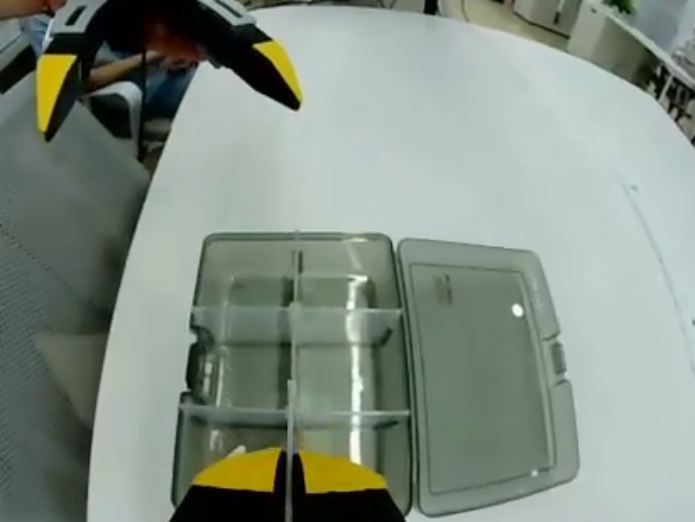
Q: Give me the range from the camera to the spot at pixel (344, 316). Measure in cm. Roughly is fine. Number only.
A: 19
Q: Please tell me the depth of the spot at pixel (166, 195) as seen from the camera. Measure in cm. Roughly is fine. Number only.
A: 28
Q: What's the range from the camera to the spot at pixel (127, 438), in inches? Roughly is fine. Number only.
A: 7
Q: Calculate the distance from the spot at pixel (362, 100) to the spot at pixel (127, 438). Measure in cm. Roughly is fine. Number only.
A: 39
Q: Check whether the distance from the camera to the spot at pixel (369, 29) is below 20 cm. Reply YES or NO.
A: NO
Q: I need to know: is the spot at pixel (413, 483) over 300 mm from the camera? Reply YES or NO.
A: NO
